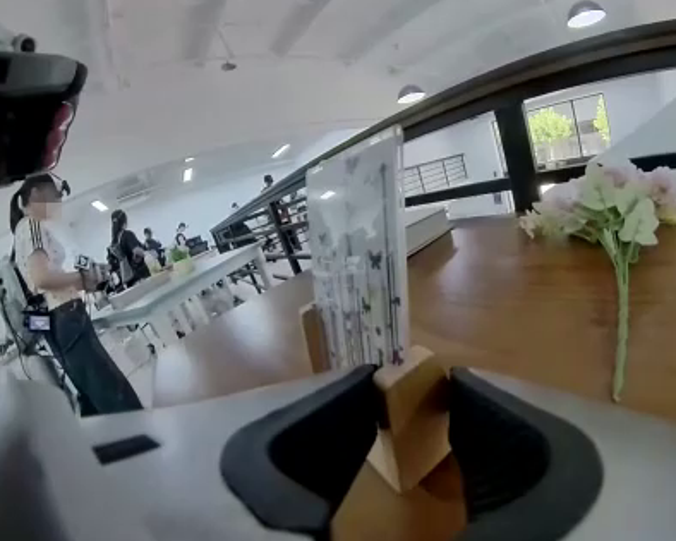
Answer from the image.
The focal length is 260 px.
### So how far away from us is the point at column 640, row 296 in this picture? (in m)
The camera is 0.107 meters from the point at column 640, row 296.

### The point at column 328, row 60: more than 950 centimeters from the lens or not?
Nope.

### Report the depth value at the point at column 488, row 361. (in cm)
Looks like 15.0 centimeters.

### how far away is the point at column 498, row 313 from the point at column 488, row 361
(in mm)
Around 55 millimeters, point to point.

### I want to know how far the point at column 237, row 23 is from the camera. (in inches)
Roughly 114.1 inches from the viewpoint.

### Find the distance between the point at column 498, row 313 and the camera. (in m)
0.186 meters from the camera.

